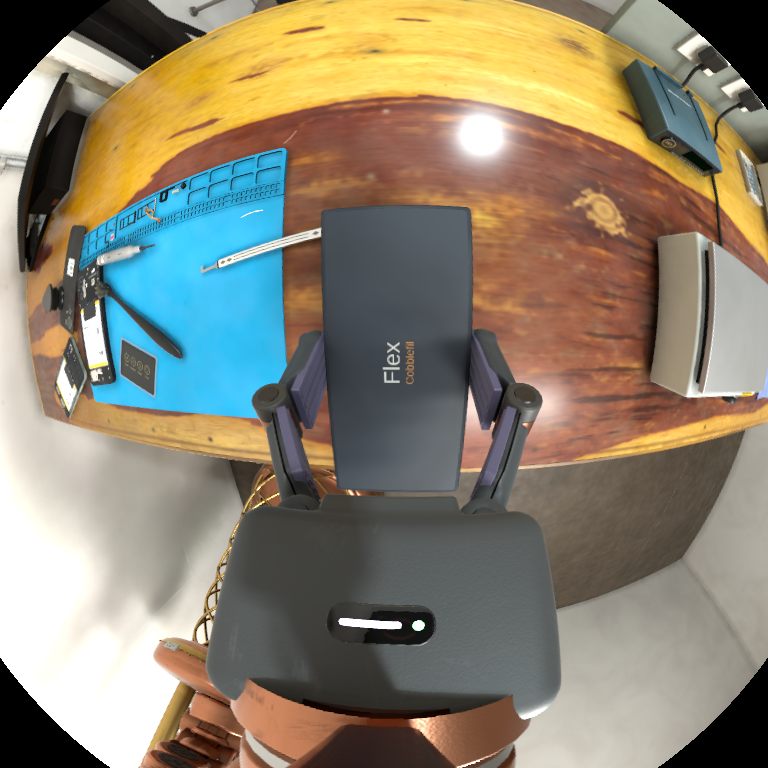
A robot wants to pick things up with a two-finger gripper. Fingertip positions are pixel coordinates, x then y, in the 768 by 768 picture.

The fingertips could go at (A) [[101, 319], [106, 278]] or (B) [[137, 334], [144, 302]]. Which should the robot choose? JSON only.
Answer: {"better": "B", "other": "off_balance"}

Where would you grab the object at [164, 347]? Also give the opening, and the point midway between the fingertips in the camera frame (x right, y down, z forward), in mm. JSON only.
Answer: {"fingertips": [[135, 327], [141, 302]], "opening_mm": 31, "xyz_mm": [-272, -76, 225]}

